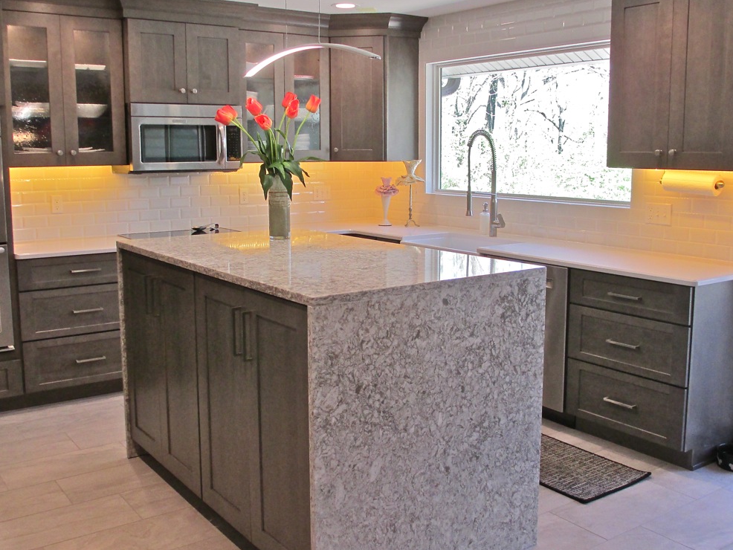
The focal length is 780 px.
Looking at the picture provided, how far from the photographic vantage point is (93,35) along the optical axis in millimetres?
4553

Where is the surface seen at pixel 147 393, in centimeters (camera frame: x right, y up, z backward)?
(-97, -52, -346)

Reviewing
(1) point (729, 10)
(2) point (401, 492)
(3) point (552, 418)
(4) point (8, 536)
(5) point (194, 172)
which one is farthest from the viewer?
(5) point (194, 172)

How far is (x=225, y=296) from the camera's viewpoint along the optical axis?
106 inches

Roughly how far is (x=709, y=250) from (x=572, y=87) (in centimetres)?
132

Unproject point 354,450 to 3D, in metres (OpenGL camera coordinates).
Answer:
(-0.03, -0.52, -2.32)

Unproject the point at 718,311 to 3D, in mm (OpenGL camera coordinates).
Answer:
(1566, -160, -3506)

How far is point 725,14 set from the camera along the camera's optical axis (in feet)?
11.4

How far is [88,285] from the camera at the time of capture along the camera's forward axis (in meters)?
4.43

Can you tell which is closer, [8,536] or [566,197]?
[8,536]

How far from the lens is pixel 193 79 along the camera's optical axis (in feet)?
15.9

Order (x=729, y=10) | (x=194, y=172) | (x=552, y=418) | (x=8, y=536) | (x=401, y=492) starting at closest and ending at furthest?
(x=401, y=492), (x=8, y=536), (x=729, y=10), (x=552, y=418), (x=194, y=172)

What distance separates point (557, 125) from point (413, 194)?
1.41m

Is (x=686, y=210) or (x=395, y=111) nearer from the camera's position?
(x=686, y=210)

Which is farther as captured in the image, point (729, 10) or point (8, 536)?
point (729, 10)

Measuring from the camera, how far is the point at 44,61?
4414 millimetres

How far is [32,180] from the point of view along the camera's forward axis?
15.6 ft

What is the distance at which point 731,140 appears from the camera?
3.52 meters

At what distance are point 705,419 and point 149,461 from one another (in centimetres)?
255

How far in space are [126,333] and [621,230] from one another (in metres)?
2.72

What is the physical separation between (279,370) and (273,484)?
1.29ft

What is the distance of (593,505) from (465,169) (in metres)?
2.88

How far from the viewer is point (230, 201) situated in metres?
5.50
